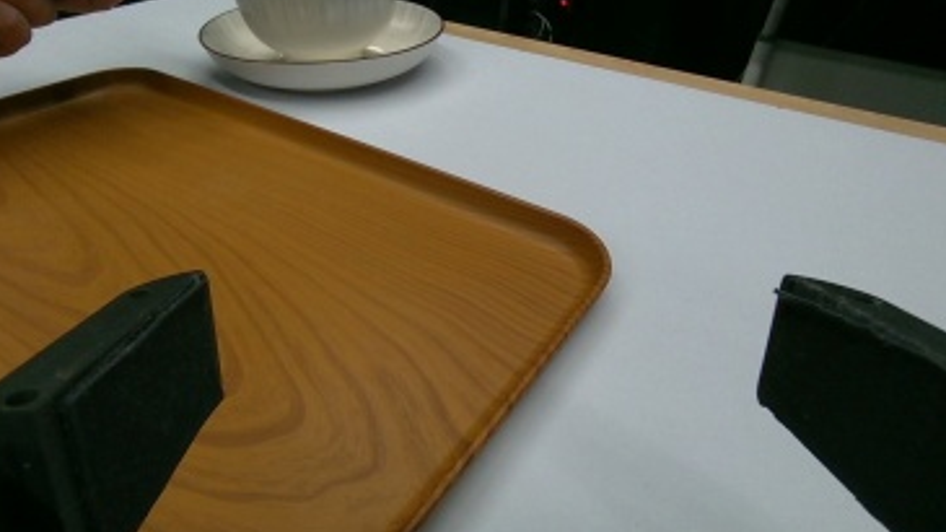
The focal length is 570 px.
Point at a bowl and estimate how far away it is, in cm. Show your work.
Pixel: (317, 3)
Opposite edges: (239, 9), (392, 9)
Apparent size = 392 - 239 = 153 px
Actual size ~ 10.9 cm
Distance = focal length * actual size / apparent size = 570 * 10.9 / 153 = 40.6 cm
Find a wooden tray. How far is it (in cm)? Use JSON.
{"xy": [405, 286], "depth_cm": 24.0}
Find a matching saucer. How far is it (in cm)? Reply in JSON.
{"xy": [379, 63], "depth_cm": 37.9}
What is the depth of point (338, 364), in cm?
20.6
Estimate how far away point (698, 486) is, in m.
0.175
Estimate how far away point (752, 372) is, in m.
0.211
